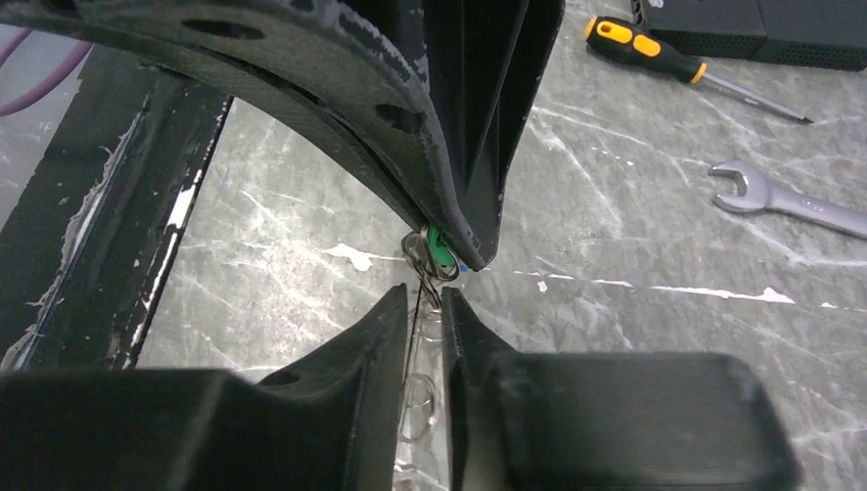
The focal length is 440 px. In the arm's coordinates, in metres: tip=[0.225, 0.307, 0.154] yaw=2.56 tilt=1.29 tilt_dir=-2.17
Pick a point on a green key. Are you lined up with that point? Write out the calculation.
Green key: at (442, 251)
Spot straight below the gripper: (424, 299)
Error right in the image ≈ 0.004 m
Error up in the image ≈ 0.006 m
Image right, in the arm's axes = (cos(yaw), sin(yaw)) = (cos(2.56), sin(2.56)) = (-0.836, 0.549)
Image up, in the arm's axes = (-sin(yaw), cos(yaw)) = (-0.549, -0.836)
Move = error right · image right + error up · image up = 0.004 · (-0.836, 0.549) + 0.006 · (-0.549, -0.836) = (-0.007, -0.003) m
Target = tip + move = (0.225, 0.307) + (-0.007, -0.003) = (0.218, 0.304) m
Length of the move = √((-0.007)² + (-0.003)²) = 0.008 m
Lined up (within 0.02 m)? 0.008 < 0.02, so yes
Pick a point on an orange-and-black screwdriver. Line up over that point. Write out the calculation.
Orange-and-black screwdriver: at (645, 46)
Spot straight below the gripper: (424, 299)
Error right in the image ≈ 0.178 m
Error up in the image ≈ 0.253 m
Image right, in the arm's axes = (cos(yaw), sin(yaw)) = (cos(2.56), sin(2.56)) = (-0.836, 0.549)
Image up, in the arm's axes = (-sin(yaw), cos(yaw)) = (-0.549, -0.836)
Move = error right · image right + error up · image up = 0.178 · (-0.836, 0.549) + 0.253 · (-0.549, -0.836) = (-0.288, -0.114) m
Target = tip + move = (0.225, 0.307) + (-0.288, -0.114) = (-0.063, 0.193) m
Length of the move = √((-0.288)² + (-0.114)²) = 0.310 m
Lined up to begin with (within 0.02 m)? 0.310 ≥ 0.02, so no
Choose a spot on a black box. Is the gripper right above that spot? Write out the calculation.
Black box: at (758, 25)
Spot straight below the gripper: (424, 299)
Error right in the image ≈ 0.281 m
Error up in the image ≈ 0.281 m
Image right, in the arm's axes = (cos(yaw), sin(yaw)) = (cos(2.56), sin(2.56)) = (-0.836, 0.549)
Image up, in the arm's axes = (-sin(yaw), cos(yaw)) = (-0.549, -0.836)
Move = error right · image right + error up · image up = 0.281 · (-0.836, 0.549) + 0.281 · (-0.549, -0.836) = (-0.389, -0.081) m
Target = tip + move = (0.225, 0.307) + (-0.389, -0.081) = (-0.164, 0.226) m
Length of the move = √((-0.389)² + (-0.081)²) = 0.397 m
Lined up (within 0.02 m)? 0.397 ≥ 0.02, so no
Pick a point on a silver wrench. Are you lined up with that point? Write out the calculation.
Silver wrench: at (787, 199)
Spot straight below the gripper: (424, 299)
Error right in the image ≈ 0.271 m
Error up in the image ≈ 0.122 m
Image right, in the arm's axes = (cos(yaw), sin(yaw)) = (cos(2.56), sin(2.56)) = (-0.836, 0.549)
Image up, in the arm's axes = (-sin(yaw), cos(yaw)) = (-0.549, -0.836)
Move = error right · image right + error up · image up = 0.271 · (-0.836, 0.549) + 0.122 · (-0.549, -0.836) = (-0.294, 0.047) m
Target = tip + move = (0.225, 0.307) + (-0.294, 0.047) = (-0.069, 0.354) m
Length of the move = √((-0.294)² + 0.047²) = 0.298 m
Lined up (within 0.02 m)? 0.298 ≥ 0.02, so no
